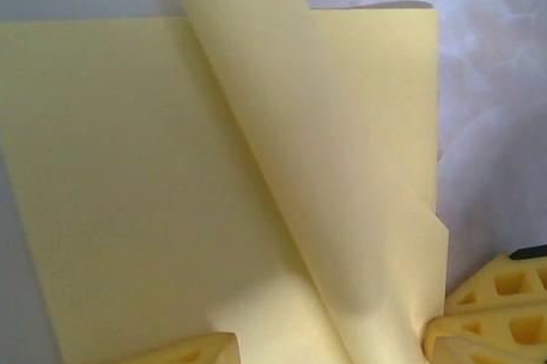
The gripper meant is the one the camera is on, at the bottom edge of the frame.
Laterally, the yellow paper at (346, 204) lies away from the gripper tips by 0.2 cm to the right.
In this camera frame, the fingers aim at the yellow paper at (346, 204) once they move up.
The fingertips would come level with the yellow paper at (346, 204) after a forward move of 2.5 cm.
